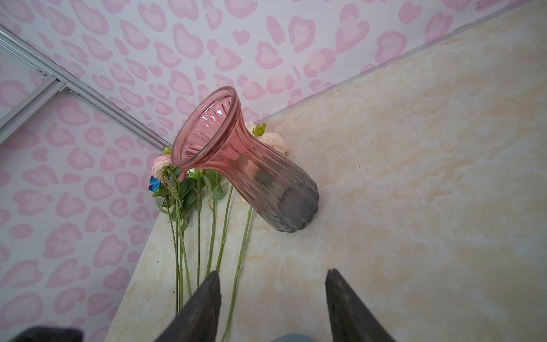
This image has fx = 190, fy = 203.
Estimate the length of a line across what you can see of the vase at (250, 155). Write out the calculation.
Actual size ≈ 21.8 cm
Edge pixels: (189, 117), (318, 198)
Apparent size = √((318 - 189)² + (198 - 117)²) = 152 px
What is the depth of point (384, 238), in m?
0.25
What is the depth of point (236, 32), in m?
0.42
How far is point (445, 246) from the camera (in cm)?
21.1
